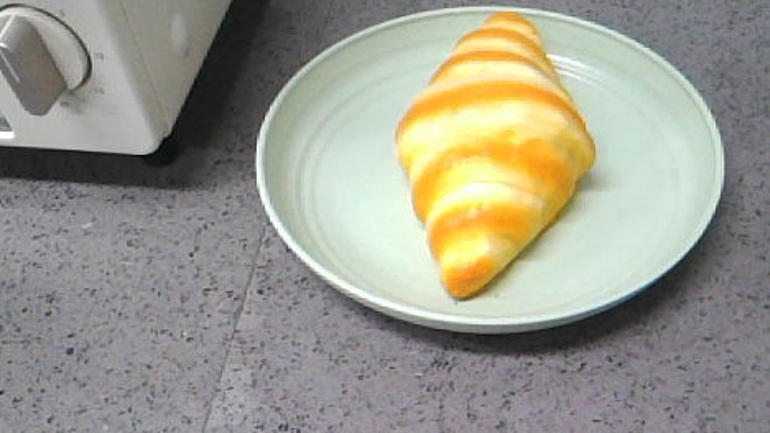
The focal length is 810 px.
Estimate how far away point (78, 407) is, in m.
0.305
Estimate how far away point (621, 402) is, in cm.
30.1
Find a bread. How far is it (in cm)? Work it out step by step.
Pixel: (494, 139)
Opposite edges: (423, 90), (552, 219)
Span in the image = √((552 − 423)² + (219 − 90)²) = 182 px
Real span ≈ 7.7 cm
Depth = focal length × real span / span in the image = 810 × 7.7 / 182 = 34.3 cm
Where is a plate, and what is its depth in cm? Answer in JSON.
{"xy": [333, 183], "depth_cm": 36.5}
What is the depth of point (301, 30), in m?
0.446
